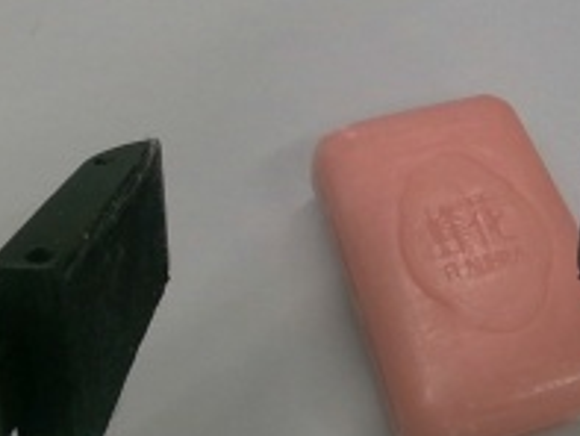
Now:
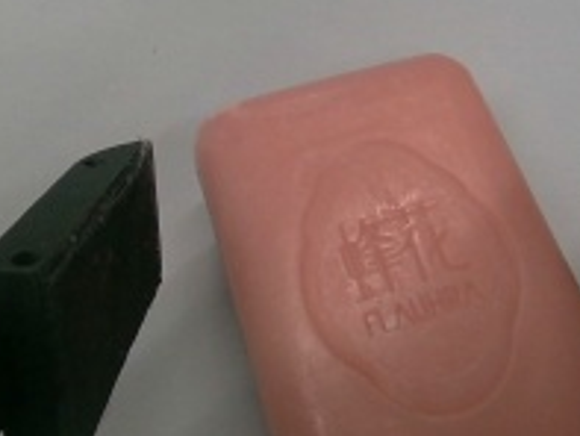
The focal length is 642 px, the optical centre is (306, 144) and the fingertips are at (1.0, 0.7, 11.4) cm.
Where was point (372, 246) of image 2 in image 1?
[449, 222]
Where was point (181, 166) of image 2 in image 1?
[303, 167]
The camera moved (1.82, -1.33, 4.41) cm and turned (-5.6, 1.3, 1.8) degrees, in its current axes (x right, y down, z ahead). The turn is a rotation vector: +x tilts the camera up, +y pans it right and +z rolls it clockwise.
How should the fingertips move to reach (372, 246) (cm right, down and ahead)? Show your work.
Same point in image 1: (449, 222)
Lens distortion: small
Without the rotation = (449, 222) rotated by (5.6, -1.3, -1.8) degrees = (434, 154)
Parallax in y = 154 - 246 = -92 px
Pixels from centre = 154 - 144 = 10 px
Depth = (focal length * move down - pixels from centre * move ahead) / parallax = (642 * (-1.33) - 10 * 4.41) / (-92) = (-853.86 - 44.1) / (-92) = -897.96 / (-92) = 9.8 cm
Right of the camera = (x - centre x) * depth / focal length = (372 - 306) * 9.8 / 642 = 1.0 cm
Down from the camera = (y - centre y) * depth / focal length = (246 - 144) * 9.8 / 642 = 1.6 cm
Offset = (right, down, depth) - fingertips = (1.0, 1.6, 9.8) - (1.0, 0.7, 11.4) = (0.0, 0.9, -1.6) cm
Would closing now pinch that exact spot? yes
